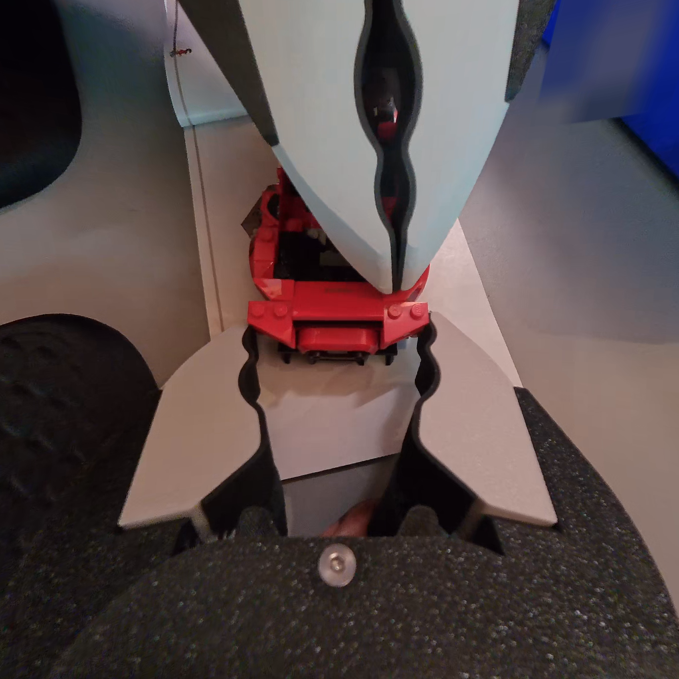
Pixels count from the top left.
Measured from the camera, the spot at pixel x=166, y=87 is 189 millimeters away.
The z-distance from the camera to the spot at pixel x=133, y=325 is 152 millimeters.
From the viewpoint of this photo, the spot at pixel x=324, y=242 is 134 millimeters away.
The depth of the spot at pixel x=213, y=87 is 178 millimeters.
Straight-line distance, the spot at pixel x=577, y=506 to the spot at pixel x=166, y=87: 264 millimeters.
The spot at pixel x=577, y=506 sits 60 millimeters from the camera.
